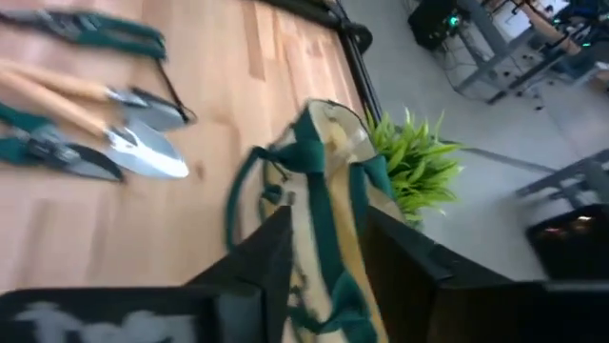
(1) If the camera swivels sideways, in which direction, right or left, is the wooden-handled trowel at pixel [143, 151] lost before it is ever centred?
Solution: right
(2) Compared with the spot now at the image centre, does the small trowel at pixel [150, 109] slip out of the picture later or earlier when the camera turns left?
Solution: later
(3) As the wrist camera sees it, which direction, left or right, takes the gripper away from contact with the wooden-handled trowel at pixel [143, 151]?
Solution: right
